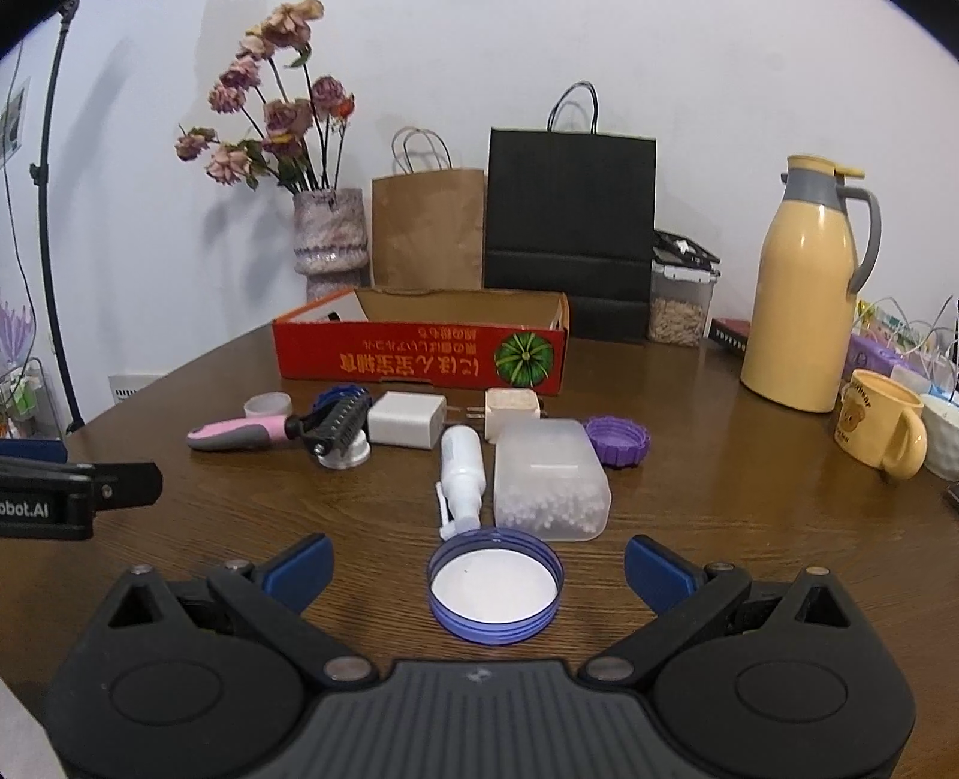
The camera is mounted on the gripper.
Toward which side of the frame must the ridged purple cap at <617, 441> be moved to get to the small white spray bottle at <460, 474>? Say left or right.
Left
Check this for me: is the small white spray bottle at <460, 474> narrower than 5 cm? Yes or no?
Yes
